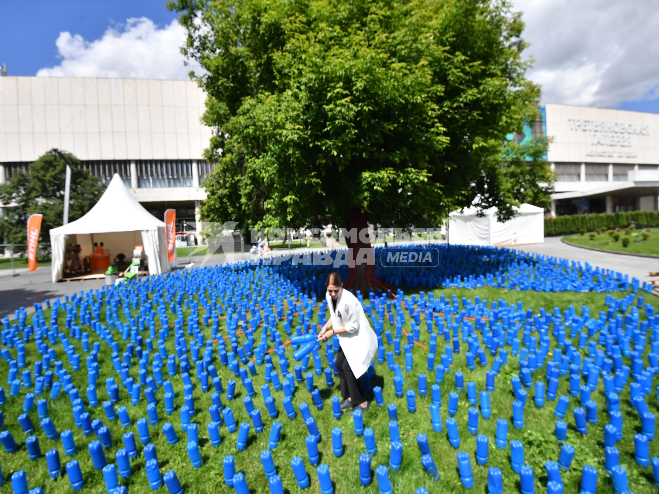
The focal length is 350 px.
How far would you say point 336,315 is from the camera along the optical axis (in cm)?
374

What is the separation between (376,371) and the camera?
15.7ft

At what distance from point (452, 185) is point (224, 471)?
8.88 metres

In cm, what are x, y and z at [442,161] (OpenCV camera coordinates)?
(307, -232, 938)

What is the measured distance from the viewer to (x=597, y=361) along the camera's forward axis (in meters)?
4.49

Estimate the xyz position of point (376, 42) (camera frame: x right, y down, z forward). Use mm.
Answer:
(1014, -4398, 7419)

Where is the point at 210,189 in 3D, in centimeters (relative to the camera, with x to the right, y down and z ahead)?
(-441, -213, 1288)

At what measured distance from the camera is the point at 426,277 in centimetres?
980

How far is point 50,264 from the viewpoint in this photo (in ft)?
80.2

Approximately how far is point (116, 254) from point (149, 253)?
20.9ft

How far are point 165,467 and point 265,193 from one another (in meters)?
8.72

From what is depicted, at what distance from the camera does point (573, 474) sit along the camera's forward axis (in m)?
2.83

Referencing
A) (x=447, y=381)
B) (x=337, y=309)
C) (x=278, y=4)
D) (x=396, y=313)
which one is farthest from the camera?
(x=278, y=4)

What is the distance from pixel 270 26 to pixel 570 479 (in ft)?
32.8

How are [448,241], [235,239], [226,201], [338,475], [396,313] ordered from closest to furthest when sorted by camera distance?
1. [338,475]
2. [396,313]
3. [226,201]
4. [448,241]
5. [235,239]

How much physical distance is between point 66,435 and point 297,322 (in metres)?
4.11

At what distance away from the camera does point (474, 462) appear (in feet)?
10.00

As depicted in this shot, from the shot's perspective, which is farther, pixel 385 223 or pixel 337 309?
pixel 385 223

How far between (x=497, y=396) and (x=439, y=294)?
4.52 metres

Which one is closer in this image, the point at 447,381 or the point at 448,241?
the point at 447,381

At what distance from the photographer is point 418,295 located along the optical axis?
8.38 m

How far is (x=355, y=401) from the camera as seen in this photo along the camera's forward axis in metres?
3.81

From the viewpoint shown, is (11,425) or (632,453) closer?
(632,453)
